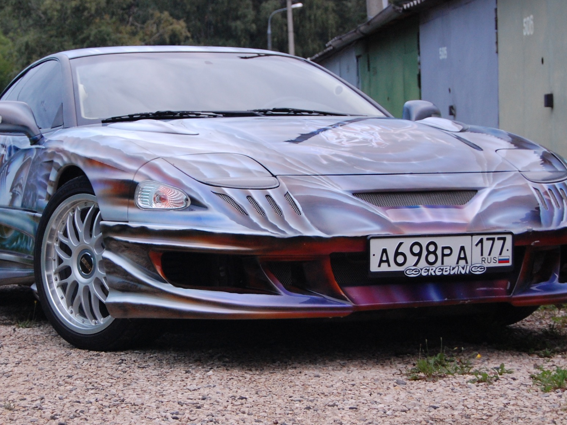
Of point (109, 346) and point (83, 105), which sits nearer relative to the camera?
point (109, 346)

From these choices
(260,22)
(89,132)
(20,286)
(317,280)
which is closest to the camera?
(317,280)

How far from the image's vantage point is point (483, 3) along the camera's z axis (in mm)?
11145

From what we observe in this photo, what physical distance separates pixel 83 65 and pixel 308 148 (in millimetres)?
1557

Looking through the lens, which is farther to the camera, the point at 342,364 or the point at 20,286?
the point at 20,286

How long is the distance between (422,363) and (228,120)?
141cm

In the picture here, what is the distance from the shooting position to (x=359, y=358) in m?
3.28

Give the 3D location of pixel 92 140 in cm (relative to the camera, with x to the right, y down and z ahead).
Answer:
(-79, -30, 356)

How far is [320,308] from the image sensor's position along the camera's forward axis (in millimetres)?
3038

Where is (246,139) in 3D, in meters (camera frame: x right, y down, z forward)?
(-0.15, -0.29, 3.40)

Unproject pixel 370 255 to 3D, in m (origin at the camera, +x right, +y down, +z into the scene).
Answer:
(0.30, 0.15, 3.04)

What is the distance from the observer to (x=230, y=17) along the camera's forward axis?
57112 millimetres

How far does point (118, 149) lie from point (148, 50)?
1.31 metres

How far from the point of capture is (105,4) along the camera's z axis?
151 feet

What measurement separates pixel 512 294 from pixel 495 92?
7.99 metres

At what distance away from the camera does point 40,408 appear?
2670 mm

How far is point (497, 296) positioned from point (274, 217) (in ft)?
2.94

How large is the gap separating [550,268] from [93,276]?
5.91 feet

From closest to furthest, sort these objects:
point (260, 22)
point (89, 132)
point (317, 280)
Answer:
point (317, 280) → point (89, 132) → point (260, 22)

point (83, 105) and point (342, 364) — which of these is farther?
point (83, 105)

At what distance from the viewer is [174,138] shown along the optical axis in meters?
3.39

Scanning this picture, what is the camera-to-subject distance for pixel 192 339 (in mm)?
3664

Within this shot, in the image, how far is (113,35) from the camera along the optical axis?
45820mm
